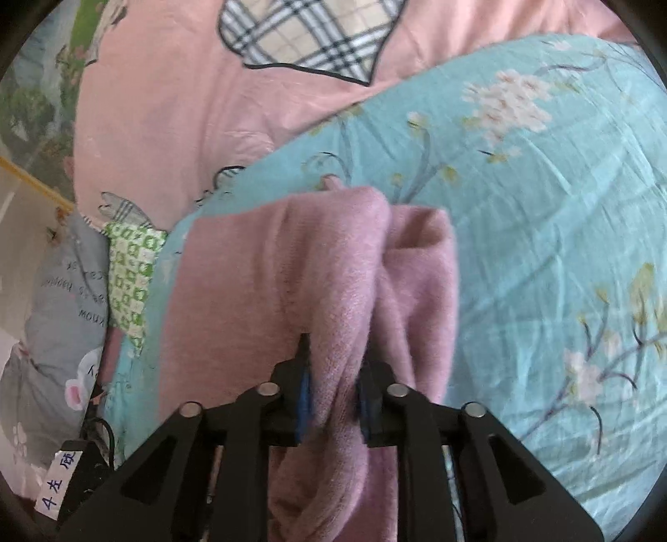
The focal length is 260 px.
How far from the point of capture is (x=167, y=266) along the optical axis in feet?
1.49

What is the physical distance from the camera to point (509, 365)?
0.09 meters

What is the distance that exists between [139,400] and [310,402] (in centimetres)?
60.2

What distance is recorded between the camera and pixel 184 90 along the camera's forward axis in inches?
7.83

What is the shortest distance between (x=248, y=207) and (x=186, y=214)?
27.1 cm

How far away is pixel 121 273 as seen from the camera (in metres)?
0.53

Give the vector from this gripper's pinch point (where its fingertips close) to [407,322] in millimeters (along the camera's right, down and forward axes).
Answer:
(33, -15, -17)

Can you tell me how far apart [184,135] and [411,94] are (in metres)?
0.28

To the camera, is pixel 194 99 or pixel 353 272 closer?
pixel 353 272

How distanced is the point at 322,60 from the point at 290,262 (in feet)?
0.67

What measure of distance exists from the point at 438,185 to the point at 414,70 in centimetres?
14.0

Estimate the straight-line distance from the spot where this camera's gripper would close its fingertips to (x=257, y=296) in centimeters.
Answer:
5.1

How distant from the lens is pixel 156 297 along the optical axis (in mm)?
477

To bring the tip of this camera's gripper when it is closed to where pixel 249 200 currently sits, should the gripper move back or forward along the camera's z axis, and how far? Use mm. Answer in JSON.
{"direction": "forward", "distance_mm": 144}

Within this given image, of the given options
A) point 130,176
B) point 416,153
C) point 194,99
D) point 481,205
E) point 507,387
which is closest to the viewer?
point 507,387

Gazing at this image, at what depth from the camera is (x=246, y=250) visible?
156 mm

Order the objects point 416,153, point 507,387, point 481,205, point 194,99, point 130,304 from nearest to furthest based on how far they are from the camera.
point 507,387 < point 481,205 < point 416,153 < point 194,99 < point 130,304

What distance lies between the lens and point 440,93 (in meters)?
0.14

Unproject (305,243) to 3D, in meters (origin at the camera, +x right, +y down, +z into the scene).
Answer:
(-0.013, -0.015, 0.125)

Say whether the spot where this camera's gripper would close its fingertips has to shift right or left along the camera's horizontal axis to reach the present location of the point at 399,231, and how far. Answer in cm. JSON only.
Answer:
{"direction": "right", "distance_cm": 3.4}

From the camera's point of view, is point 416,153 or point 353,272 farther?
point 416,153

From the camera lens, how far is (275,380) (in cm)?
8.3

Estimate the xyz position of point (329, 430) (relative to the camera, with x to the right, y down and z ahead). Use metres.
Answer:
(-0.001, 0.055, 0.079)

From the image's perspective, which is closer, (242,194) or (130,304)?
(242,194)

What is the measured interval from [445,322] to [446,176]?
8.5 centimetres

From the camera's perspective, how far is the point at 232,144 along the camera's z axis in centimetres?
28.7

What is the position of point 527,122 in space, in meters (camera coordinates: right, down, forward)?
(0.115, -0.090, 0.098)
